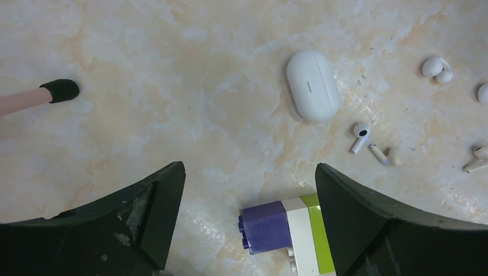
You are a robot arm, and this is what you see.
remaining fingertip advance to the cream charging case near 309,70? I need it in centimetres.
Projected onto the approach axis, the distance from the fingertips to the cream charging case near 309,70 comes to 10.5 cm.

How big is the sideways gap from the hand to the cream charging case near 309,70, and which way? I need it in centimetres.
The left-right offset of the cream charging case near 309,70 with respect to the end effector is 5.4 cm right.

